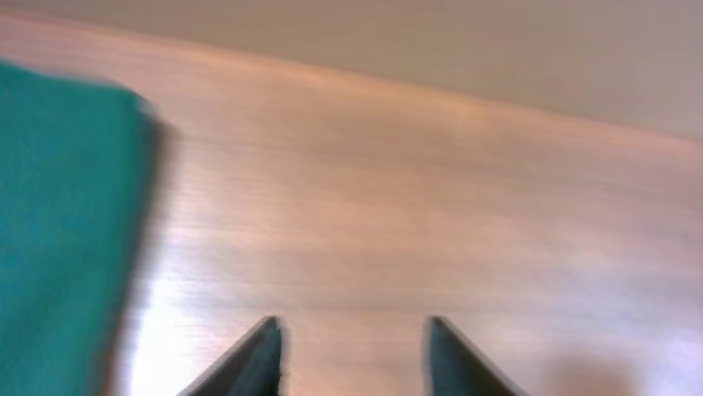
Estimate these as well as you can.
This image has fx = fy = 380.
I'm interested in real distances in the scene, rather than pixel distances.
Distance between the spot at pixel [97, 348] and the spot at pixel [53, 341] please Answer: approximately 2.6cm
Distance between the spot at pixel [14, 38] and the spot at pixel [233, 204] please Answer: approximately 25.1cm
Distance between the spot at pixel [661, 55] and the spot at pixel [417, 173] please Answer: approximately 25.4cm
Distance of the spot at pixel [97, 348] from the lens? Answer: approximately 25.0cm
Checking: how far is the spot at pixel [14, 38] from my camera right now? Answer: approximately 34.1cm
Is the spot at pixel [57, 81] more distant from the camera than 20cm? Return a boolean. Answer: true
